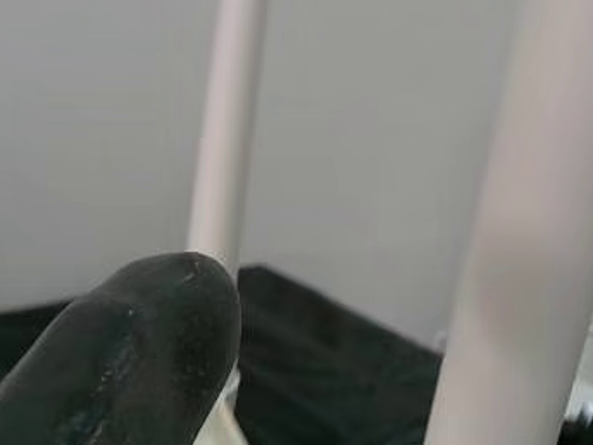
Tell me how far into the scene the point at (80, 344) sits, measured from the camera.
2.8 inches
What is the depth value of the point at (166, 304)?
3.2 inches
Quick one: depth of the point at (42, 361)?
2.8 inches
